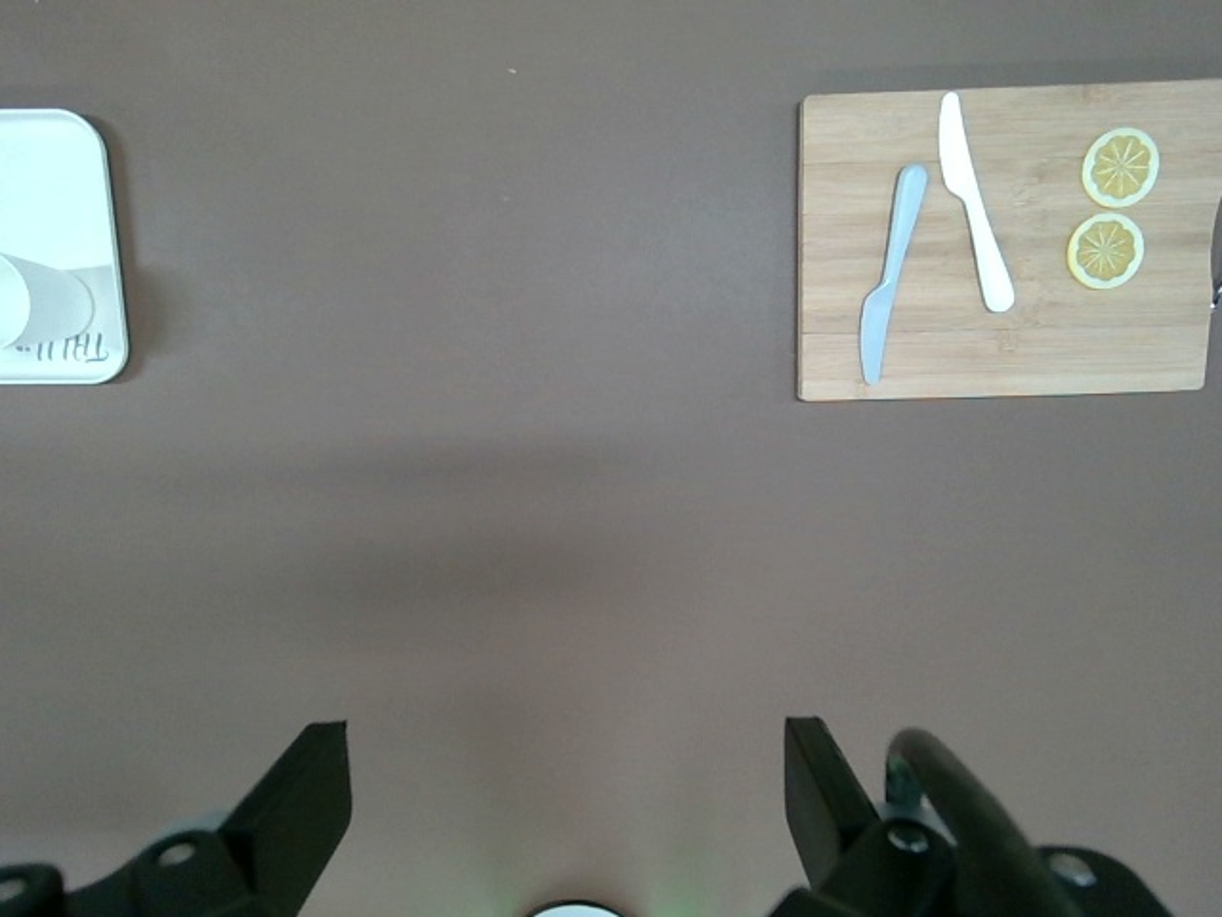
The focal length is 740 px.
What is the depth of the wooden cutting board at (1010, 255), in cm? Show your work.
Physical size: about 23.9 cm
Endpoints: (1006, 88), (1014, 393)
Apparent size = sqrt((1014 - 1006)^2 + (393 - 88)^2) = 305 px
Depth = focal length * physical size / apparent size = 740 * 23.9 / 305 = 58.0 cm
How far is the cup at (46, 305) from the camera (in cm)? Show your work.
Physical size: about 6.0 cm
Endpoints: (46, 266), (46, 341)
Apparent size = 341 - 266 = 75 px
Depth = focal length * physical size / apparent size = 740 * 6.0 / 75 = 59.2 cm
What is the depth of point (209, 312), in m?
0.625
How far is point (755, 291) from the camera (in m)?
0.611
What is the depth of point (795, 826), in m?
0.141
